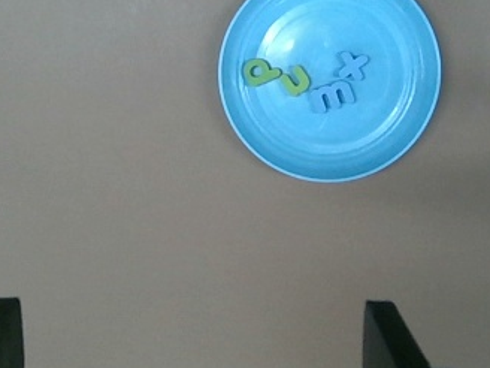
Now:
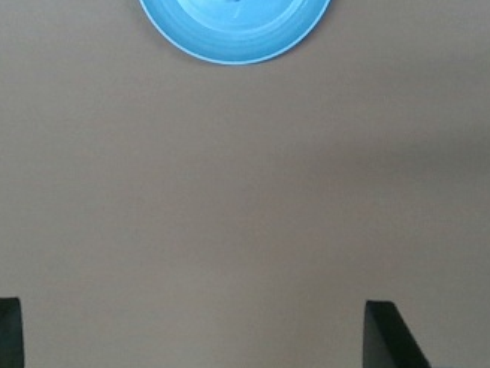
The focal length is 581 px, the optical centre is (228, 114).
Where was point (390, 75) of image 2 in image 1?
[480, 210]
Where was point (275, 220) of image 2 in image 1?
[336, 343]
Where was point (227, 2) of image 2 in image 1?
[314, 113]
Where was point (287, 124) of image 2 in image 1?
[361, 246]
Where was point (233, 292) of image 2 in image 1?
out of view
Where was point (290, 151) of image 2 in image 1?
[361, 274]
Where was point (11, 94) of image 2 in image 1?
[78, 176]
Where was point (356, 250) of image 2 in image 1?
out of view
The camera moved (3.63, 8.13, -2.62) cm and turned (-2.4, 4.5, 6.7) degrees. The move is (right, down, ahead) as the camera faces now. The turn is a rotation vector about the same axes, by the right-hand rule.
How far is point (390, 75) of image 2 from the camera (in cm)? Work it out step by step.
In image 1: (480, 210)
Lens distortion: small
Corrected for the turn = (480, 210) rotated by (2.4, -4.5, -6.7) degrees = (434, 156)
Disparity in y = 156 − 75 = 81 px
Pixels from centre = 156 − 114 = 42 px
Depth = (focal length × move down − pixels from centre × move ahead) / disparity = (581 × 8.13 − 42 × (-2.62)) / 81 = (4723.53 − (-110.04)) / 81 = 4833.57 / 81 = 59.7 cm
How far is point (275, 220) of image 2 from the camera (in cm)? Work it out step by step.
In image 1: (336, 343)
Lens distortion: small
Corrected for the turn = (336, 343) rotated by (2.4, -4.5, -6.7) degrees = (312, 302)
Disparity in y = 302 − 220 = 82 px
Pixels from centre = 302 − 114 = 188 px
Depth = (focal length × move down − pixels from centre × move ahead) / disparity = (581 × 8.13 − 188 × (-2.62)) / 82 = (4723.53 − (-492.56)) / 82 = 5216.09 / 82 = 63.6 cm
